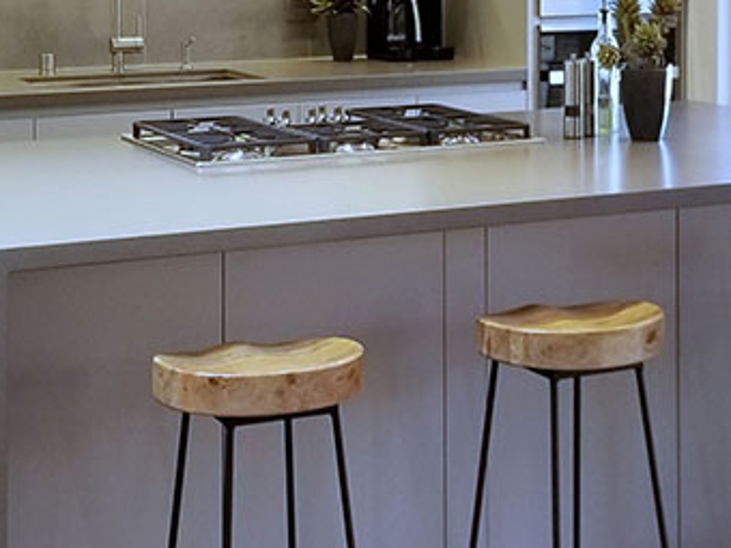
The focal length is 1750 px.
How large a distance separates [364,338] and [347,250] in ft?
0.56

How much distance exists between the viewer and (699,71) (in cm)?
595

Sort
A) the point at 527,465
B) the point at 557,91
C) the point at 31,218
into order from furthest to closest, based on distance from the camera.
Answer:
the point at 557,91
the point at 527,465
the point at 31,218

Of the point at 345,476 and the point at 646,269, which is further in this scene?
the point at 646,269

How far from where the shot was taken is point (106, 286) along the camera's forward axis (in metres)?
3.05

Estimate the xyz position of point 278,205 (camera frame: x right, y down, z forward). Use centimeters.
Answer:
(-15, -12, 306)

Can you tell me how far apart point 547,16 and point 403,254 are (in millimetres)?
2580

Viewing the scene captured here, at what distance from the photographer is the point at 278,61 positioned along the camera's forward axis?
237 inches

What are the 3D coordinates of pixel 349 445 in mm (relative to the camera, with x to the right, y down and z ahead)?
(-30, 321, 3301)

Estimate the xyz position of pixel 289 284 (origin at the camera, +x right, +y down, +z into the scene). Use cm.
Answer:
(-14, 2, 320)

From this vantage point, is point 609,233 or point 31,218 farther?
point 609,233

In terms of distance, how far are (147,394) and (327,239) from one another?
0.45 meters

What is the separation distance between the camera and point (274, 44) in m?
6.03

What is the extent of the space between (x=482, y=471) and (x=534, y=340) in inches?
13.6

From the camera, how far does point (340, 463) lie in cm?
293

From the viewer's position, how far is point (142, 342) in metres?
3.09

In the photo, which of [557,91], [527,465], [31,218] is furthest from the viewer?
[557,91]

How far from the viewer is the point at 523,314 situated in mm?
3128

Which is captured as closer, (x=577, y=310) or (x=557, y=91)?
(x=577, y=310)

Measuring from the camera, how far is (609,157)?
3.67m

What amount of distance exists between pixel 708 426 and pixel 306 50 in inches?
110

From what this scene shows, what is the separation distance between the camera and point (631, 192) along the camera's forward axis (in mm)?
3228

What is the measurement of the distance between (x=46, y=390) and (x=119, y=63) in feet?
9.26
